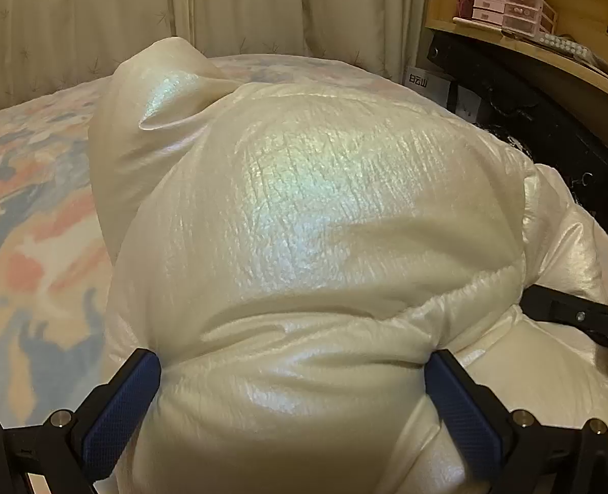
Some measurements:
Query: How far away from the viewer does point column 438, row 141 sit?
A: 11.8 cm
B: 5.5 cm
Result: A
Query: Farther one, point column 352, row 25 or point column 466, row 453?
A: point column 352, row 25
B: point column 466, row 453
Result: A
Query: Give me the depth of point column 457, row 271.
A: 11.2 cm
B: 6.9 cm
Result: A
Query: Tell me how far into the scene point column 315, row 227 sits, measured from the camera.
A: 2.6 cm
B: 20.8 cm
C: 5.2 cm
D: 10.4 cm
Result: D
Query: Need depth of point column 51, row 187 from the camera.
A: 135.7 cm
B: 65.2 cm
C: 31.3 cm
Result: C
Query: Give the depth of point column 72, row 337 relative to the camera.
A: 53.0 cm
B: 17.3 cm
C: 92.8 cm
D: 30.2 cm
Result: B
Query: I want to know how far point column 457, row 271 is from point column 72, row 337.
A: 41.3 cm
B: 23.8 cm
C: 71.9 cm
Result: B
